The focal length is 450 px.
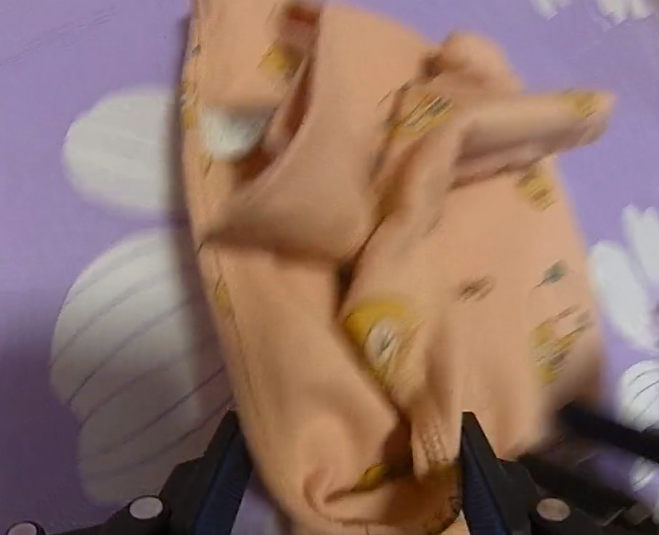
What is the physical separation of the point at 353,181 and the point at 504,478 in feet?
0.293

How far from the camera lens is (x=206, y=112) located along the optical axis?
5.50 inches

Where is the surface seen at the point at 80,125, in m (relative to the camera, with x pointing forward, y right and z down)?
(0.143, -0.093, -0.055)

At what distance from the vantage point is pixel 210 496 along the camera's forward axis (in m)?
0.078

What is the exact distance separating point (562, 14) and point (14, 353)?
1.897ft

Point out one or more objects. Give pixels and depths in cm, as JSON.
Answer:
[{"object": "small peach garment", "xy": [392, 242], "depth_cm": 12.8}]

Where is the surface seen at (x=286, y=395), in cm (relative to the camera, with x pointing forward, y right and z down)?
(10.8, -1.1, 3.2)

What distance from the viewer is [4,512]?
0.287 feet

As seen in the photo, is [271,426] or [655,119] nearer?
[271,426]

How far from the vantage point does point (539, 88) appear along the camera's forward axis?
0.305 metres

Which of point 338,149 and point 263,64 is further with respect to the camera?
point 263,64

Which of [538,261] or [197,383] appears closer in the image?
[197,383]

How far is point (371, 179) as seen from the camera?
139 mm

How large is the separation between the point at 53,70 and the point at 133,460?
15.4 centimetres

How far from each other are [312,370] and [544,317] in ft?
0.358

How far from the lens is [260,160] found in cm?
14.2

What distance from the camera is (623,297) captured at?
24.2 cm

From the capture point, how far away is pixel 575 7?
450 millimetres
